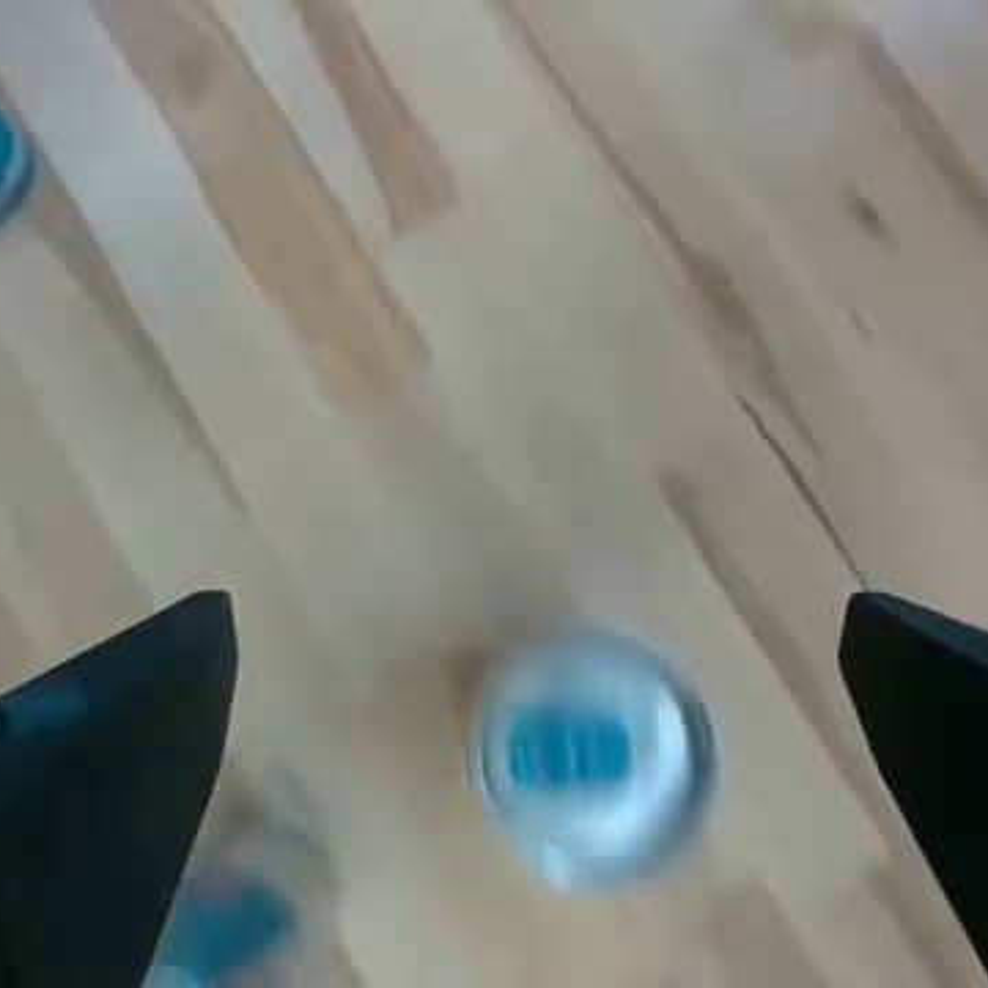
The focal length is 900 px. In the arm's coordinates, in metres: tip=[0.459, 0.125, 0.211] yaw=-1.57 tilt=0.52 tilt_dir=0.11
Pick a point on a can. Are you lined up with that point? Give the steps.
Can: at (588, 739)
Where the gripper would land: (550, 634)
Offset right in the image ~ 0.007 m
Offset up in the image ~ -0.021 m
Image right, in the arm's axes = (cos(yaw), sin(yaw)) = (cos(-1.57), sin(-1.57)) = (0.001, -1.000)
Image up, in the arm's axes = (-sin(yaw), cos(yaw)) = (1.000, 0.001)
Move = offset right * image right + offset up * image up = 0.007 * (0.001, -1.000) + (-0.021) * (1.000, 0.001) = (-0.021, -0.007) m
Goal = tip + move = (0.459, 0.125) + (-0.021, -0.007) = (0.438, 0.118) m
Distance to move = sqrt((-0.021)**2 + (-0.007)**2) = 0.022 m
Lined up (within 0.02 m)? 0.022 >= 0.02, so no
